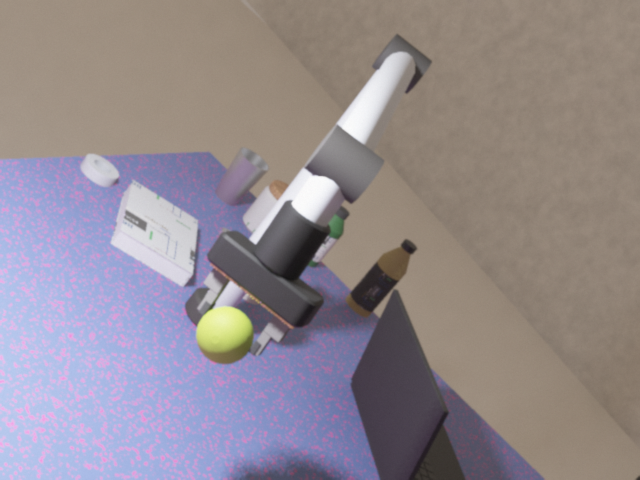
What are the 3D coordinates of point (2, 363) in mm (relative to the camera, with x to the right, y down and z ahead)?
(-377, 146, 1342)

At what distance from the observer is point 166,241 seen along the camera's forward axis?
5.943 feet

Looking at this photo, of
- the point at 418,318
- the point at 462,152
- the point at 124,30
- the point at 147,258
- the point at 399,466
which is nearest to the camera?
the point at 399,466

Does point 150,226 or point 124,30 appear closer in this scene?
point 150,226

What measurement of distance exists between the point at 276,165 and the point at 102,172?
310.6 centimetres

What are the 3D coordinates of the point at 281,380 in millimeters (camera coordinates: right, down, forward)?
(-60, 218, 1757)

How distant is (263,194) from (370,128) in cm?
80.7

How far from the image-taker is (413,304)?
4.71 metres

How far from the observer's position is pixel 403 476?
163.7 centimetres

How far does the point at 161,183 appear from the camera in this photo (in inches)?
80.92

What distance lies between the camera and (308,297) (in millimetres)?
1274

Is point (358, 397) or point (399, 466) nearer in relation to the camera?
point (399, 466)

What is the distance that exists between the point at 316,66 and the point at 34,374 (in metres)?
5.42

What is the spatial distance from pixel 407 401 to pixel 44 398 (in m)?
0.57

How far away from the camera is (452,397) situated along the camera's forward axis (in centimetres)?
214.3

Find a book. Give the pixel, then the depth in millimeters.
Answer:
(156, 233), 1811 millimeters

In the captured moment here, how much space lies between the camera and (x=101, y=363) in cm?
147.6

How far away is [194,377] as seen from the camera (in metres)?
1.60
